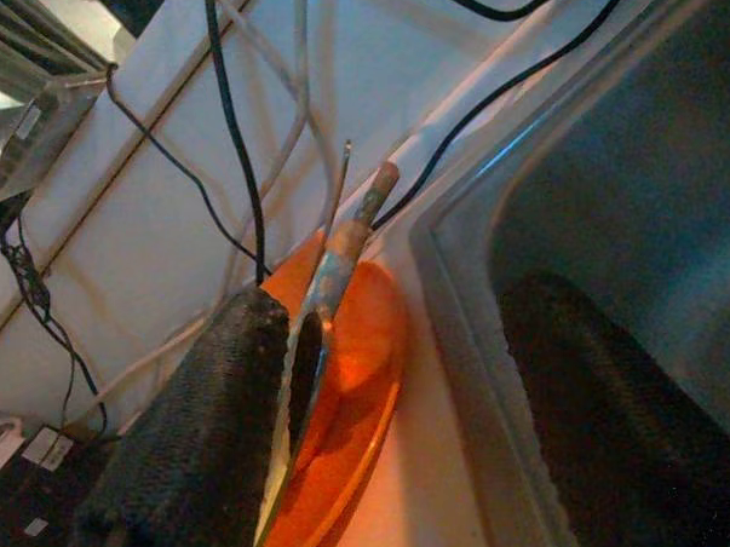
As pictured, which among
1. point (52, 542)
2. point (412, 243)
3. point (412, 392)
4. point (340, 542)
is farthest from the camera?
point (52, 542)

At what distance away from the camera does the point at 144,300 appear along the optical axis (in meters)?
0.459

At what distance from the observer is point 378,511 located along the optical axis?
0.193 m

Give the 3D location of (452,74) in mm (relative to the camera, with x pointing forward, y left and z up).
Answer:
(368, -65, 149)

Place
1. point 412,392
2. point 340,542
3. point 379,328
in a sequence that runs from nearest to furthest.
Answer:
point 340,542
point 412,392
point 379,328

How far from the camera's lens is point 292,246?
0.437 meters

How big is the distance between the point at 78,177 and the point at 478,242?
32.0 cm

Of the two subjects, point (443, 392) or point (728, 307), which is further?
point (728, 307)

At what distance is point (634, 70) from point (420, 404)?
0.219 meters

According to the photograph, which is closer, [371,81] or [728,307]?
[728,307]

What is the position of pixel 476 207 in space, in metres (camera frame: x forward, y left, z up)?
(0.308, -0.069, 0.041)

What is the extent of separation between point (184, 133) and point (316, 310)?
1.002 ft

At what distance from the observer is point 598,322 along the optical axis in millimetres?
78

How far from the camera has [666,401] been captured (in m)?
0.065

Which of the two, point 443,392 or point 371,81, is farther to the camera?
point 371,81

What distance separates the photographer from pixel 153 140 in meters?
0.375

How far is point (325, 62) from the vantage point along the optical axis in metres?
0.366

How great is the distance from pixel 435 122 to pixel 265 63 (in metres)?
0.134

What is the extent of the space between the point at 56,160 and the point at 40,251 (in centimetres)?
8.8

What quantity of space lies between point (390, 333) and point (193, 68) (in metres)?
0.247

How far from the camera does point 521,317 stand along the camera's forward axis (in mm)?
95

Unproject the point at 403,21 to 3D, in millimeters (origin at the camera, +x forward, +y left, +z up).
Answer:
(355, -28, 183)

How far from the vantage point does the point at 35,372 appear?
1.642 feet
